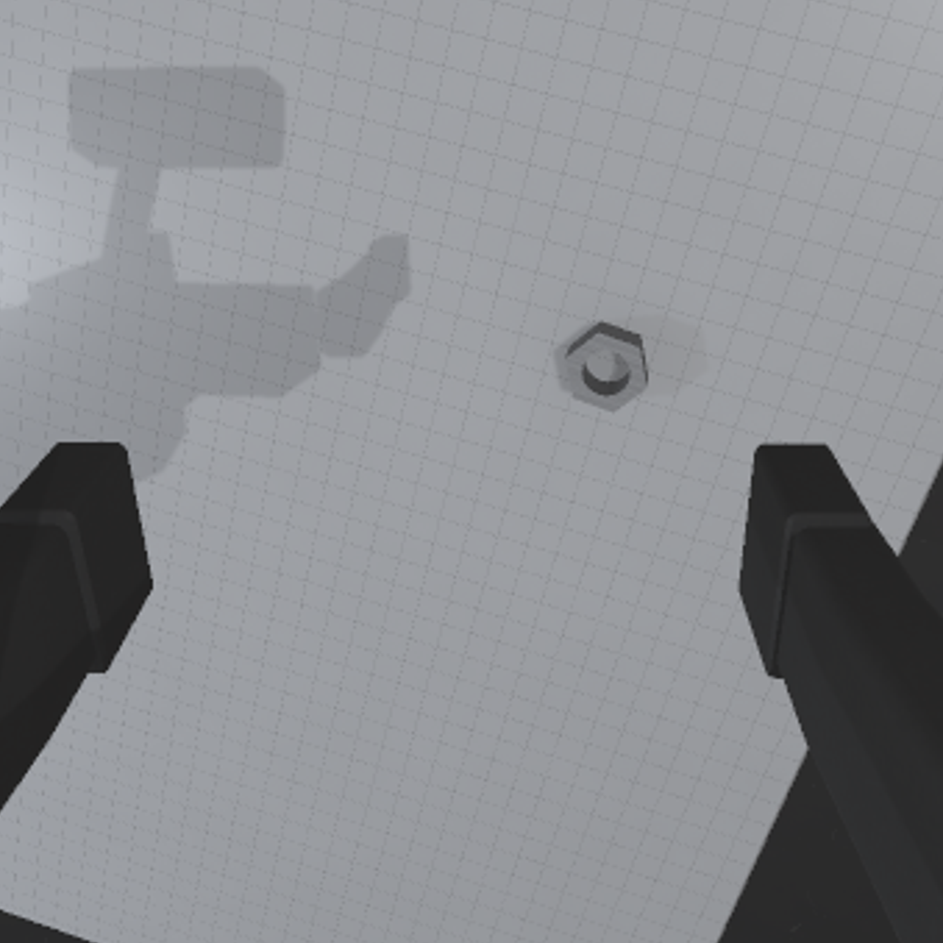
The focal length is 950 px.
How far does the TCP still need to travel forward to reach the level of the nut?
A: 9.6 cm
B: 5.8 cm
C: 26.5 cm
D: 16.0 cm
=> C
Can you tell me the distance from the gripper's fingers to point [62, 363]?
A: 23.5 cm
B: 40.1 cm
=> B
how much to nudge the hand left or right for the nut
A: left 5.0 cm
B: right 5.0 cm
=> B
